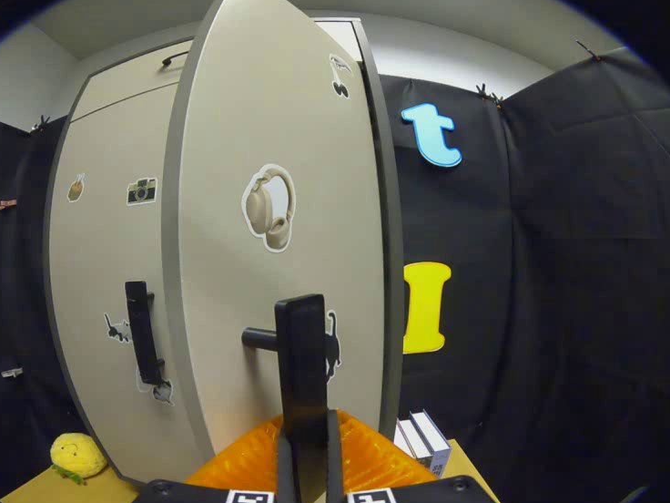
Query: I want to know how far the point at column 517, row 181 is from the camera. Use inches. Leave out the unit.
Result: 32.0
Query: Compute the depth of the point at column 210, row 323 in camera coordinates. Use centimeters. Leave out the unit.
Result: 11.4
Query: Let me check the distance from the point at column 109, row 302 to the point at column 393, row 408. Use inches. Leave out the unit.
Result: 14.1
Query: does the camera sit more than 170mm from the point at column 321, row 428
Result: Nope.
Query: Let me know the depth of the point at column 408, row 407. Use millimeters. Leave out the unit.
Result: 764
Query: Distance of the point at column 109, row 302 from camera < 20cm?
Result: Nope.
